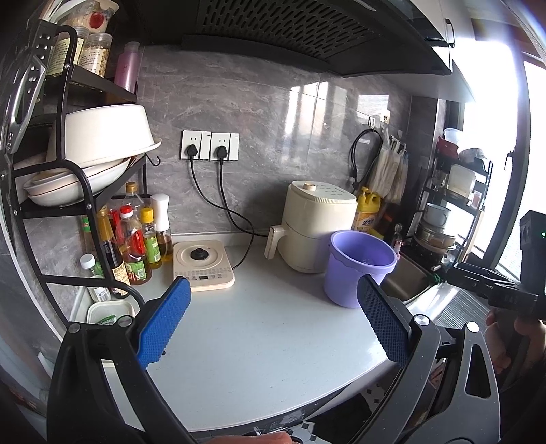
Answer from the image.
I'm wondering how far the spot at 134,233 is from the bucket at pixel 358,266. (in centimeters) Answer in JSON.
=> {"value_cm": 54.3}
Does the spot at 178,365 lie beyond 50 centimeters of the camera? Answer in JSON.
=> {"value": false}
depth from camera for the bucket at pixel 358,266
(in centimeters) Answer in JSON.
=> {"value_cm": 44.4}
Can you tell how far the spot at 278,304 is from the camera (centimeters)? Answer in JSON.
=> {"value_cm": 51.7}
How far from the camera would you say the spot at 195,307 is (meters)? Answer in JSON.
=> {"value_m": 0.459}
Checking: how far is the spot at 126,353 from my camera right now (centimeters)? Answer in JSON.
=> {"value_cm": 4.8}
